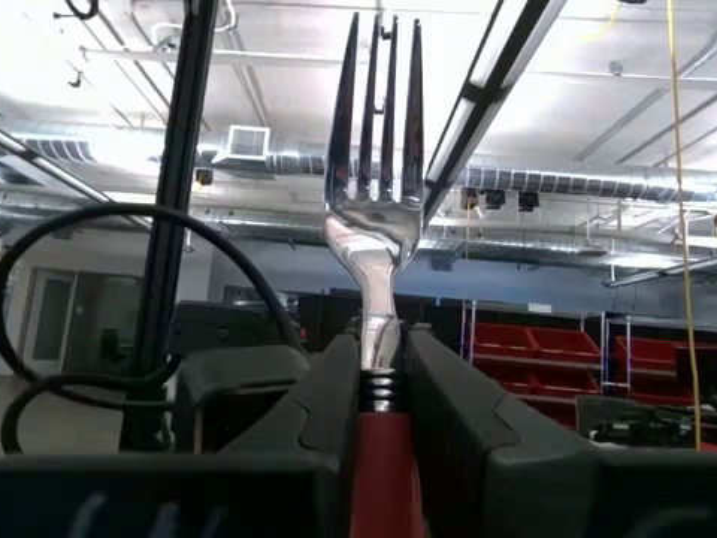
- Not the pixel distance, the real one: how far is the fork at column 372, row 224 from pixel column 502, row 160, in m?
- approximately 4.00m
- Would you say the fork at column 372, row 224 lies more than 0.06m from where the camera is?
- yes
- Which is the more faraway one, pixel column 650, row 363 or pixel column 489, row 232?
- pixel column 489, row 232
- Which is the far one, pixel column 144, row 336 or pixel column 587, row 214?
- pixel column 587, row 214
- What's the range from the camera to pixel column 502, row 160, in m?
- approximately 3.87m
